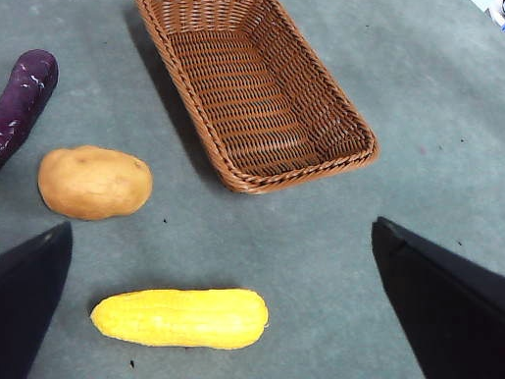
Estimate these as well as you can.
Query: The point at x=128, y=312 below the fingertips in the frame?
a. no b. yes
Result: b
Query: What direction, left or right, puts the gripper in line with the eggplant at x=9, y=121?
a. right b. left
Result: b
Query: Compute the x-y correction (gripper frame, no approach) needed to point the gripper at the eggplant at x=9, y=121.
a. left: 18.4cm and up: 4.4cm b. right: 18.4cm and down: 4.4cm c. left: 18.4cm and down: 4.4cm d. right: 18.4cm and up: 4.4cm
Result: c
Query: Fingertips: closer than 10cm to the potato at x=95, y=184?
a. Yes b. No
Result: b
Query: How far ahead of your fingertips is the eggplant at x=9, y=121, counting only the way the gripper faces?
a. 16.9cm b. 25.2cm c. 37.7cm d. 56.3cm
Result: b
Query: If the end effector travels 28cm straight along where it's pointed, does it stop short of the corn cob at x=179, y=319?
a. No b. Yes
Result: a
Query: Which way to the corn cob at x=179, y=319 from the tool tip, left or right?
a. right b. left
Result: b
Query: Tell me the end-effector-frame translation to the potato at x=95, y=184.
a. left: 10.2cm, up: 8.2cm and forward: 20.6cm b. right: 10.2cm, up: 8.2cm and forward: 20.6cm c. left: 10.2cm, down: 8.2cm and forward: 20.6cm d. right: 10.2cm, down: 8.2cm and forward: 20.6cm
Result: c
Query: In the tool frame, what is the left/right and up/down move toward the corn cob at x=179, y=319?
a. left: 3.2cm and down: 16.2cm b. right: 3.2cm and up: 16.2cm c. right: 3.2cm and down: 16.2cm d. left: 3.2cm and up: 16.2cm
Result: a
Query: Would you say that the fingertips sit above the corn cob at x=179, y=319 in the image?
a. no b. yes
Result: b
